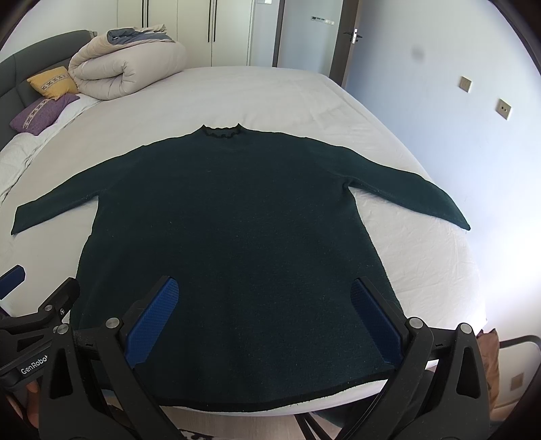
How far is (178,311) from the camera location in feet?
0.891

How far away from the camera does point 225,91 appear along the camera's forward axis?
91.7 centimetres

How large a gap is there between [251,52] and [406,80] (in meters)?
1.887

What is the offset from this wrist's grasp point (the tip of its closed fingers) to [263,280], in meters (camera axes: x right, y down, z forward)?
(-0.003, 0.059, 0.186)

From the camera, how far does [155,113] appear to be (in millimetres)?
738

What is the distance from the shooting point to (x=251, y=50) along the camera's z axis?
1998mm

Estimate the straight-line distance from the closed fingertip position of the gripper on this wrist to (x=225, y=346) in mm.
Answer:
191

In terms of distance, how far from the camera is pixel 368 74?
1465mm

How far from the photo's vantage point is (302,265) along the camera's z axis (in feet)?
1.113

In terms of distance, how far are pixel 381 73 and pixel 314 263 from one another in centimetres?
190.3

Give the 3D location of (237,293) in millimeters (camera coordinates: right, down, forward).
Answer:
(-41, 111, 299)

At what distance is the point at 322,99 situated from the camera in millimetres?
940

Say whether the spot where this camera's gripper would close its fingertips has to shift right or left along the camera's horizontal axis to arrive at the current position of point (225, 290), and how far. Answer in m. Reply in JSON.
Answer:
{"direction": "left", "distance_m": 0.060}

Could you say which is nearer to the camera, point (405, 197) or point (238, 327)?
point (238, 327)

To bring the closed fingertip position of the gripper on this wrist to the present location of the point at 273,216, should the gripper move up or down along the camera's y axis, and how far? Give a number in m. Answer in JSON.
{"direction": "up", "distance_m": 0.041}

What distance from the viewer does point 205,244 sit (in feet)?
1.128

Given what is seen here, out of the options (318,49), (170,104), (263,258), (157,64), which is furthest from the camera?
(318,49)

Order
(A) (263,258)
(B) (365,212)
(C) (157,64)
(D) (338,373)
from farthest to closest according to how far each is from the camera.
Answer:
(C) (157,64), (B) (365,212), (A) (263,258), (D) (338,373)

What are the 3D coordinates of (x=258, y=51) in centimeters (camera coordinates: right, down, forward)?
(-7.4, -217.4, 209.8)

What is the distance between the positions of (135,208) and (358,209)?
0.495 meters

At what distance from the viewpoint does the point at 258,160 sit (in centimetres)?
52.0

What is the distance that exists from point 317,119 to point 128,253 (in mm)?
783

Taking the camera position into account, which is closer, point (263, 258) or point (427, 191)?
point (263, 258)

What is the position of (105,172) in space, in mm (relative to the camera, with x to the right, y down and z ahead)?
(-466, -135, 473)

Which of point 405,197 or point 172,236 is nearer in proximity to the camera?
point 172,236

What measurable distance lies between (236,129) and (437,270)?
2.262ft

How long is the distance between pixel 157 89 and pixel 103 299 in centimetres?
123.9
